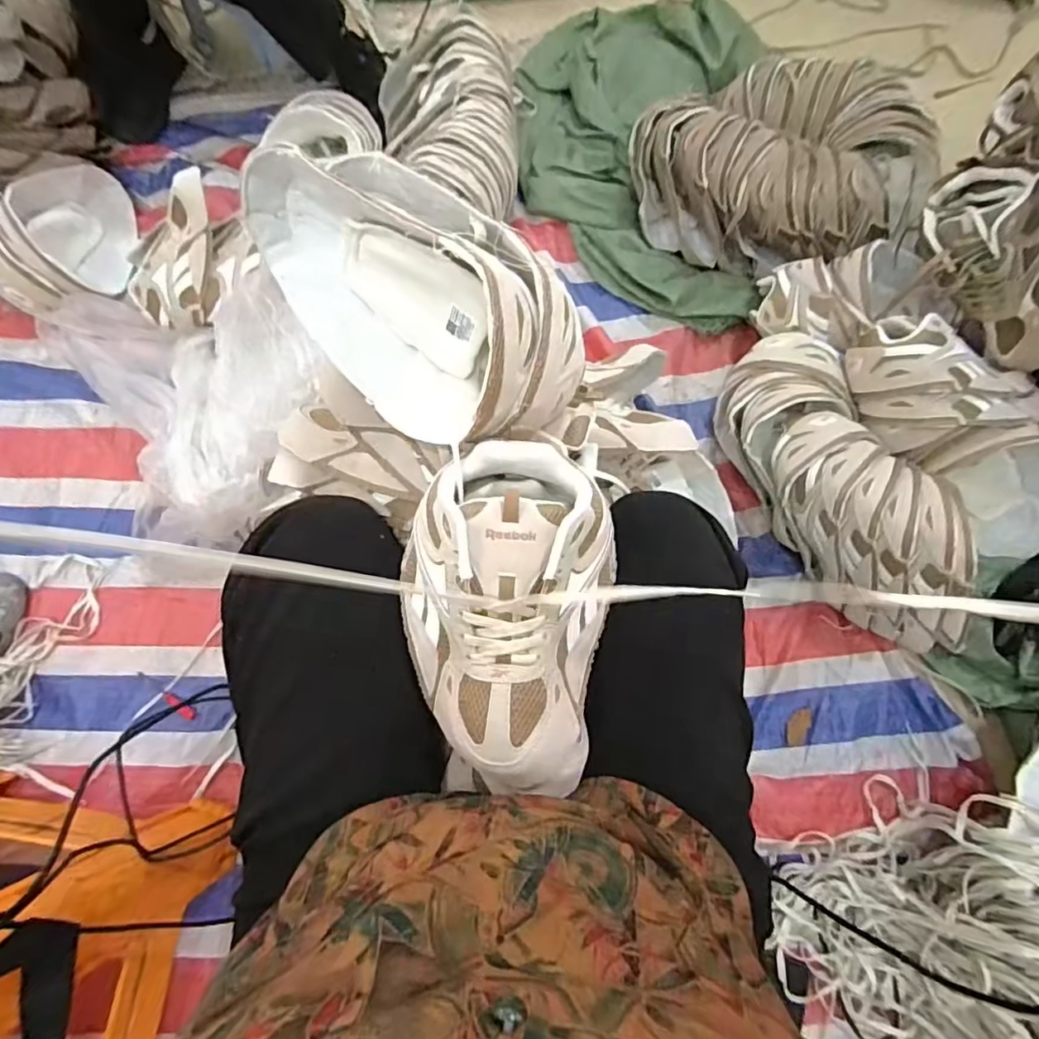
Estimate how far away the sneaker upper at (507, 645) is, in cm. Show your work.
Edges: (516, 439), (491, 792)
Physical size ≈ 25.1 cm
Size in the image = √((516 - 491)² + (792 - 439)²) = 354 px
Focal length ≈ 570 px
Depth = focal length × physical size / size in the image = 570 × 25.1 / 354 = 40.4 cm
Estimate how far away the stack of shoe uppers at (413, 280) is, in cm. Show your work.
Edges: (260, 148), (543, 431)
Physical size ≈ 28.9 cm
Size in the image = √((543 - 260)² + (431 - 148)²) = 400 px
Depth = focal length × physical size / size in the image = 570 × 28.9 / 400 = 41.2 cm
